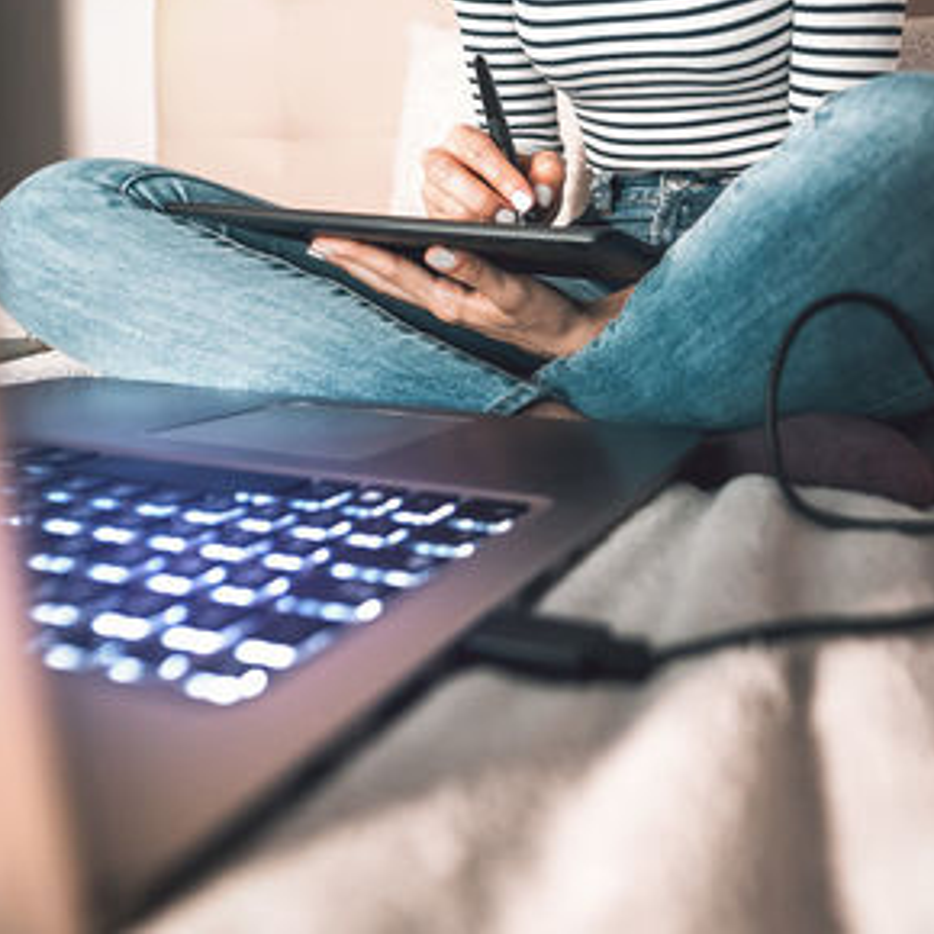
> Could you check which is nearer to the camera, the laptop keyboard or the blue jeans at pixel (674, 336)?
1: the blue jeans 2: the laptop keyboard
2
